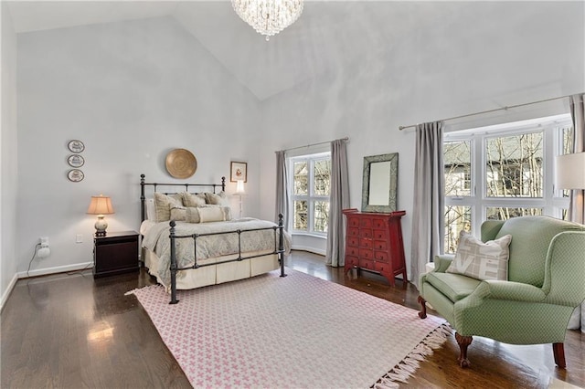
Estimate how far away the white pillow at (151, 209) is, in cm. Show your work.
Edge pixels: (149, 197), (151, 221)
True span ≈ 39.3 cm
Span in pixels = sqrt((151 - 149)^2 + (221 - 197)^2) = 24 px
Focal length ≈ 270 px
Distance from the camera = focal length * true span / span in pixels = 270 * 39.3 / 24 = 442.1 cm
